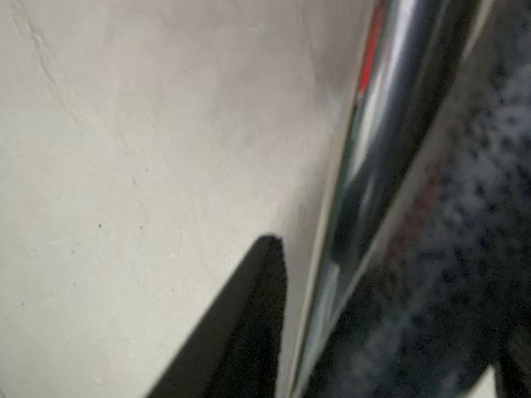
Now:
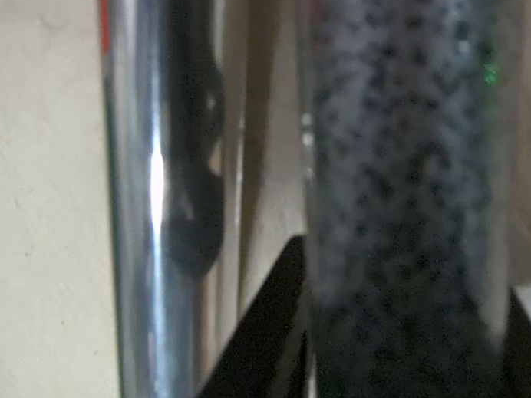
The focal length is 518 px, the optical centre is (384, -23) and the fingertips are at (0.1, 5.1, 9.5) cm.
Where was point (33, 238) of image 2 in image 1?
[148, 212]
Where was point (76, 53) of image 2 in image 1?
[192, 45]
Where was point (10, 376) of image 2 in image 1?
[122, 339]
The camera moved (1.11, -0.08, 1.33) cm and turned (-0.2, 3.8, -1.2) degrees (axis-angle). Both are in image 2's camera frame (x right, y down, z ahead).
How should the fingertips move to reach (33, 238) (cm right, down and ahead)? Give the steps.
Match in image 1: (148, 212)
Lens distortion: small
Corrected for the turn = (148, 212) rotated by (0.2, -3.8, 1.2) degrees = (100, 212)
Parallax in x = 100 − 33 = 67 px
Pixels from centre = 100 − 384 = -284 px
Depth = (focal length × move right − pixels from centre × move ahead) / parallax = (518 × 1.11 − (-284) × 1.33) / 67 = (574.98 − (-377.72)) / 67 = 952.7 / 67 = 14.2 cm
Right of the camera ≈ -9.6 cm
Down from the camera ≈ 6.7 cm
From the fingertips = (right, down, depth) − fingertips = (-9.6, 6.7, 14.2) − (0.1, 5.1, 9.5) = (-9.7, 1.6, 4.7) cm
Between the fingers? no
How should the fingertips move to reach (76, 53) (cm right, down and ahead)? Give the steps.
Match in image 1: (192, 45)
Lens distortion: small
Corrected for the turn = (192, 45) rotated by (0.2, -3.8, 1.2) degrees = (151, 40)
Parallax in x = 151 − 76 = 75 px
Pixels from centre = 151 − 384 = -233 px
Depth = (focal length × move right − pixels from centre × move ahead) / parallax = (518 × 1.11 − (-233) × 1.33) / 75 = (574.98 − (-309.89)) / 75 = 884.87 / 75 = 11.8 cm
Right of the camera = (x − centre x) × depth / focal length = (76 − 384) × 11.8 / 518 = -7.0 cm
Down from the camera = (y − centre y) × depth / focal length = (53 − (-23)) × 11.8 / 518 = 1.7 cm
From the fingertips = (right, down, depth) − fingertips = (-7.0, 1.7, 11.8) − (0.1, 5.1, 9.5) = (-7.1, -3.4, 2.3) cm
Between the fingers? no
